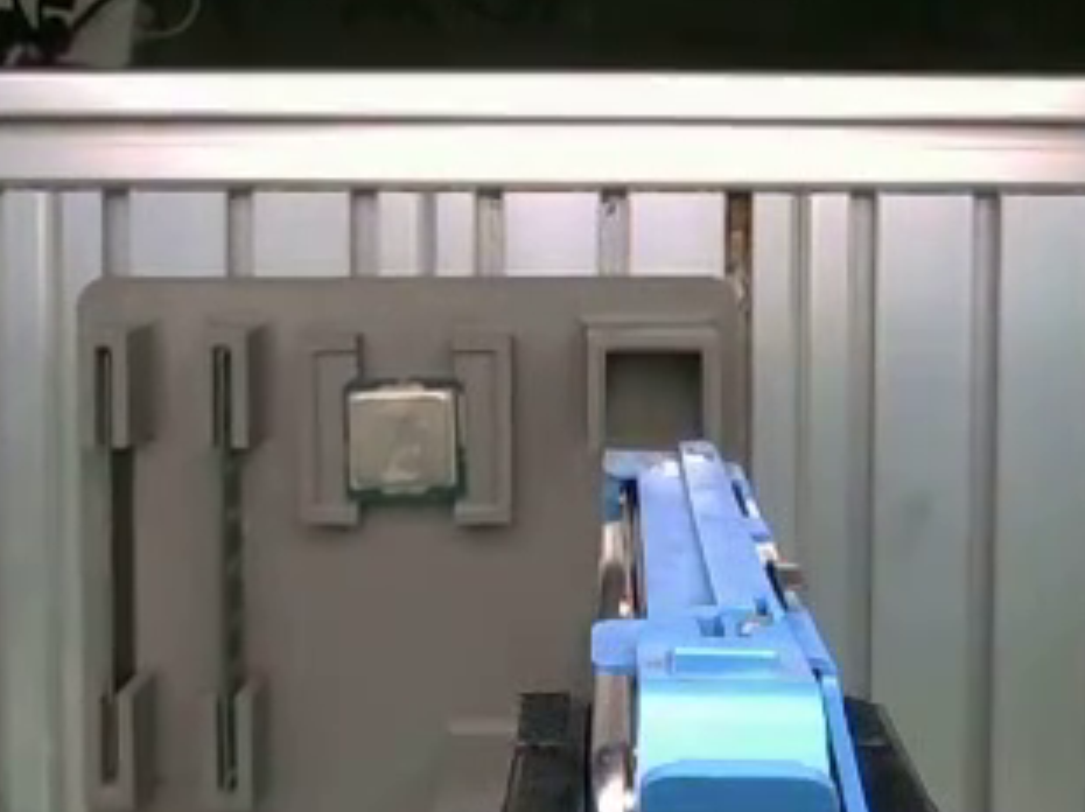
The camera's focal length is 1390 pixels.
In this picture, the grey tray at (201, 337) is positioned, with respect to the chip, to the left.
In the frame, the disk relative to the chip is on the right.
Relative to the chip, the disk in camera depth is closer.
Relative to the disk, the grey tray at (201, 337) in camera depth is farther.
